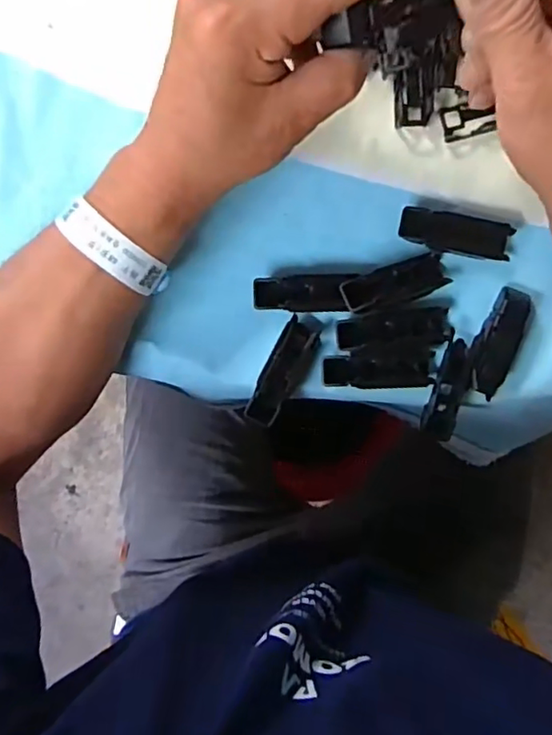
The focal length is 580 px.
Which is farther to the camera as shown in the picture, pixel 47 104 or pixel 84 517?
pixel 84 517

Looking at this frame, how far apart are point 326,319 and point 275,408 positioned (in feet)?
0.20

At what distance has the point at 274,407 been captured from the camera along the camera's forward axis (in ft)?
1.15

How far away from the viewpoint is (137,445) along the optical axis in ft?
2.06

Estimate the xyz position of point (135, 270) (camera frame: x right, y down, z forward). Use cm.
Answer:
(-7.3, -5.1, 30.7)

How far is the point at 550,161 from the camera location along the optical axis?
0.849 ft

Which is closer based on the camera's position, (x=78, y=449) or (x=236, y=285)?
(x=236, y=285)

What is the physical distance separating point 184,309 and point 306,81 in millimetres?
144

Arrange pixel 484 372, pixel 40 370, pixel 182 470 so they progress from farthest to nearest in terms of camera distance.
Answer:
pixel 182 470 → pixel 484 372 → pixel 40 370

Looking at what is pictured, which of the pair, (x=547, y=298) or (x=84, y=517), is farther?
(x=84, y=517)

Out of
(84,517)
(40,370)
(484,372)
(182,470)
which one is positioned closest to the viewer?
(40,370)

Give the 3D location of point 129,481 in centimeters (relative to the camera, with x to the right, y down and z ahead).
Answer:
(-16.0, 12.5, 63.7)

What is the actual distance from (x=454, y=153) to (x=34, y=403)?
0.28 metres

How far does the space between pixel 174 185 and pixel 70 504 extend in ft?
3.50

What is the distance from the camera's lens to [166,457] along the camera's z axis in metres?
0.61

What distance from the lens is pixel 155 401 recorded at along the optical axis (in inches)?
24.10

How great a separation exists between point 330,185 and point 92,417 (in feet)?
3.16

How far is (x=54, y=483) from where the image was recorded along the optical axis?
1.23 meters

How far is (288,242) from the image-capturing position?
35.7 cm

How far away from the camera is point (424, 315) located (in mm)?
351

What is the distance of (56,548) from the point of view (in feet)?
4.00

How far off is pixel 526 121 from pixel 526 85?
0.048ft

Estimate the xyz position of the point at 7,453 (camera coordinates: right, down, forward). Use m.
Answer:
(-0.146, 0.047, 0.319)
